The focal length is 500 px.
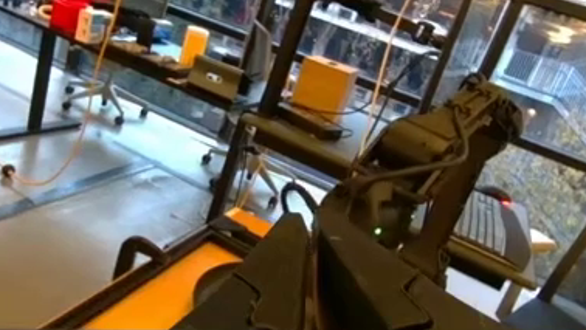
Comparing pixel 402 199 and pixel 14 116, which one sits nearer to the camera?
pixel 402 199

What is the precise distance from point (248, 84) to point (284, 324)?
2248mm

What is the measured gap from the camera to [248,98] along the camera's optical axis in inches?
87.21

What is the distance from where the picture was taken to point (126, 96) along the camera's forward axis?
13.087ft

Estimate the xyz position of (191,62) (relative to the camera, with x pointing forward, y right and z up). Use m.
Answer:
(2.321, -0.480, 0.481)

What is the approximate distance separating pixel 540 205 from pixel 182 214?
2.25m

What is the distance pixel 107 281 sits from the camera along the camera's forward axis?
6.641ft

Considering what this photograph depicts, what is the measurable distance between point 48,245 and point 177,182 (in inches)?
43.16

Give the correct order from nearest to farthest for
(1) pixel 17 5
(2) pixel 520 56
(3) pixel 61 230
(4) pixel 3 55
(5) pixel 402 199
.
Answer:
(5) pixel 402 199 < (3) pixel 61 230 < (1) pixel 17 5 < (2) pixel 520 56 < (4) pixel 3 55

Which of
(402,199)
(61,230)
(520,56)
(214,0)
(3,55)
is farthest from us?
(3,55)

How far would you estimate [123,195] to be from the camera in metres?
2.72

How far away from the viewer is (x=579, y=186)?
320.1cm

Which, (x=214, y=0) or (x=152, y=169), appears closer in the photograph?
(x=152, y=169)

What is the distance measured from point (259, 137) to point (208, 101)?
0.94 m

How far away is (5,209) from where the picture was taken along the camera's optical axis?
7.213ft

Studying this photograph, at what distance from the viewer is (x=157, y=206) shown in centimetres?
274.3

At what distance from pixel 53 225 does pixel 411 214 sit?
2122mm

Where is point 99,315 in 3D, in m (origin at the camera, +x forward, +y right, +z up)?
(0.663, -0.261, -0.203)

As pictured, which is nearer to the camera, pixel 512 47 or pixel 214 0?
pixel 512 47

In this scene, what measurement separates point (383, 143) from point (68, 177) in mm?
2546

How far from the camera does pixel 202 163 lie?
11.509ft

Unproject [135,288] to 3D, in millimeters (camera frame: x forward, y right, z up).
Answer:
(736, -235, -185)

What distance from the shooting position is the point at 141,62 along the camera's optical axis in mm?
2252
